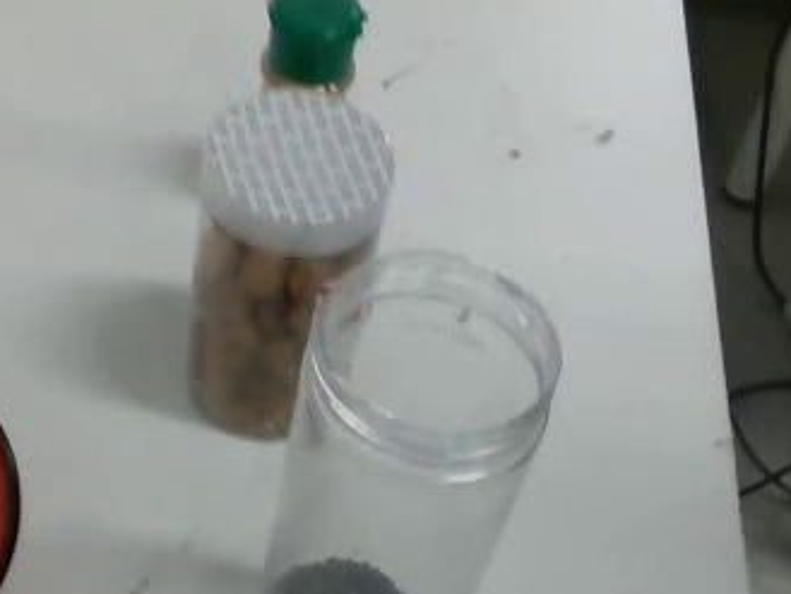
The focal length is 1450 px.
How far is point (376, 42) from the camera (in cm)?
70.0
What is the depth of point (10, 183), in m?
0.624
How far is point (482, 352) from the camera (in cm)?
36.5
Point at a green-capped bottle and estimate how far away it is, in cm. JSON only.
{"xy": [313, 20], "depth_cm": 54.8}
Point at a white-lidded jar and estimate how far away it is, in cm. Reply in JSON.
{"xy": [287, 234], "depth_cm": 46.7}
